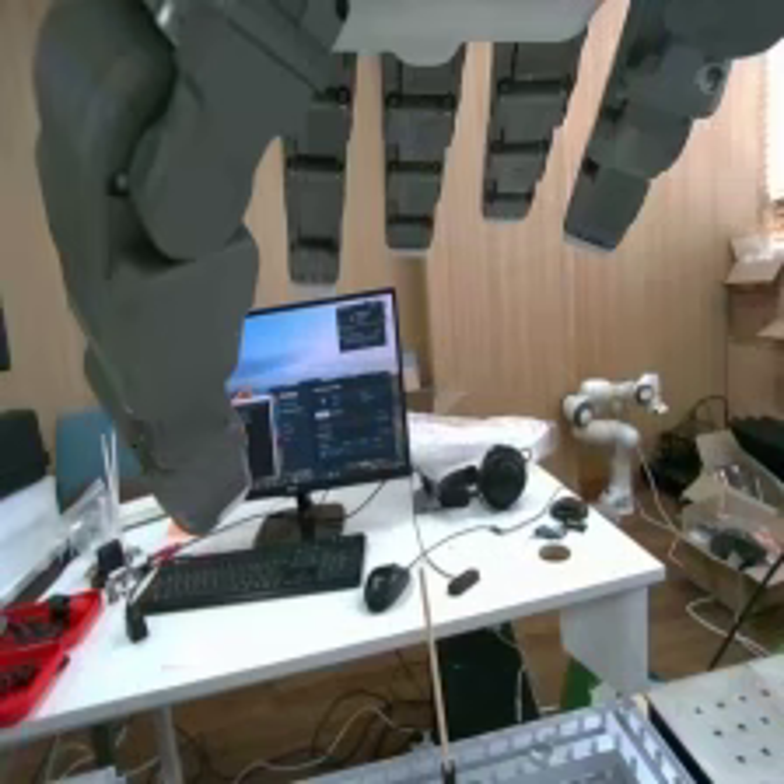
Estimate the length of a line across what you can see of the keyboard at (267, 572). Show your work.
True size ≈ 42.5 cm
Endpoints: (146, 588), (362, 560)
Apparent size = √((362 − 146)² + (588 − 560)²) = 218 px
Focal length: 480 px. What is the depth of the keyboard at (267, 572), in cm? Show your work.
Distance from the camera = focal length × true size / apparent size = 480 × 42.5 / 218 = 93.6 cm
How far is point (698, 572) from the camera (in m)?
2.061
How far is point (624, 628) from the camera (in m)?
0.806
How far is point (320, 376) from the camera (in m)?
1.083
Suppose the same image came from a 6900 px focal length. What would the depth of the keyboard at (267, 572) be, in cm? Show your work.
Distance from the camera = focal length × true size / apparent size = 6900 × 42.5 / 218 = 1345.2 cm
